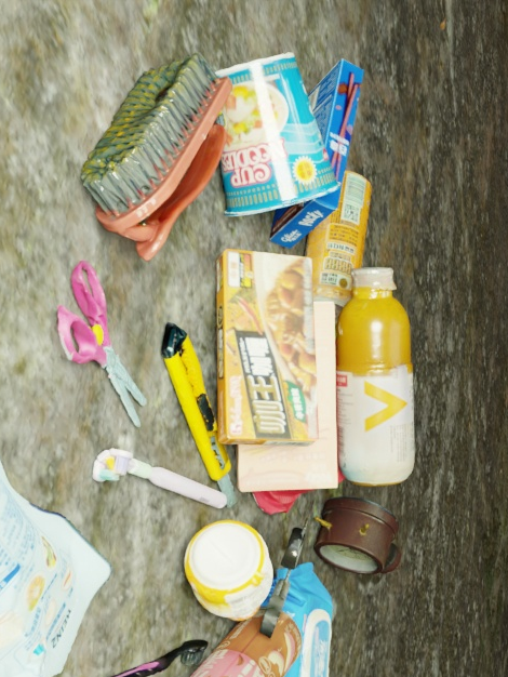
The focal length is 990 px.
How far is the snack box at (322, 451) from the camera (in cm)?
82.7
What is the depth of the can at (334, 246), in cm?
98.4
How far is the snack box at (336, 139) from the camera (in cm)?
90.0
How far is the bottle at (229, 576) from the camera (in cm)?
76.5
